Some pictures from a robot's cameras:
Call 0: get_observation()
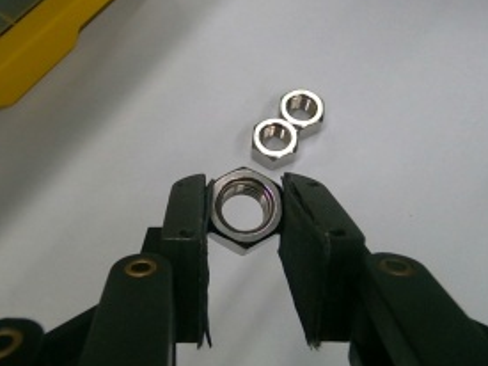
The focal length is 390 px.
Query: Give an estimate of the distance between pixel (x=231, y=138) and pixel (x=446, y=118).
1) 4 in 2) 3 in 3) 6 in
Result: 1
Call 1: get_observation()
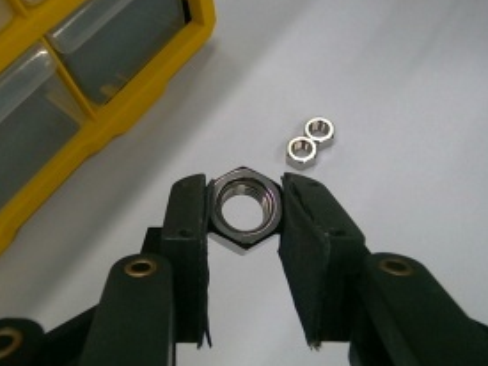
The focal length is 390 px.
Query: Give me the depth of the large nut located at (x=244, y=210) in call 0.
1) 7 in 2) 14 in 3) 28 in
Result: 1
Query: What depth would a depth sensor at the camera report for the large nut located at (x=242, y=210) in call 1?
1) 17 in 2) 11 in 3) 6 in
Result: 2
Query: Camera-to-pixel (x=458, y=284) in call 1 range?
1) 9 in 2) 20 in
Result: 1
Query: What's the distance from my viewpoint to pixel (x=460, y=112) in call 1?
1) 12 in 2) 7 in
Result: 1
